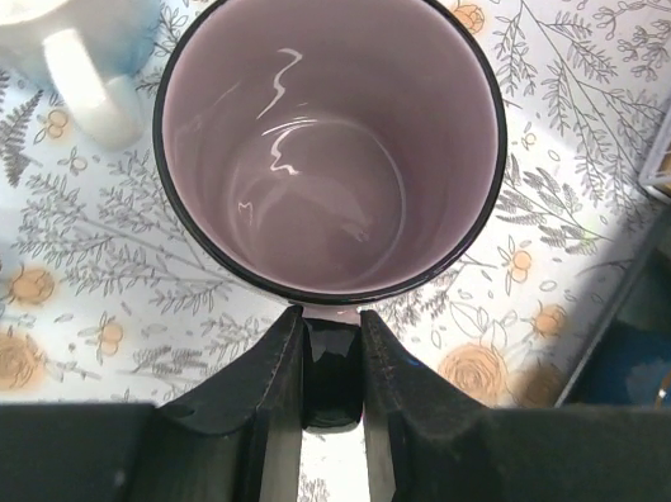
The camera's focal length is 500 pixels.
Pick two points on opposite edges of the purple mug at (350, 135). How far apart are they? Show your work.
Actual size ≈ 8.6 cm
Endpoints: (154, 135), (505, 135)
Apparent size = 505 − 154 = 351 px
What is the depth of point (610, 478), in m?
0.03
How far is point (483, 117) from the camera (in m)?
0.13
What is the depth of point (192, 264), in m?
0.25
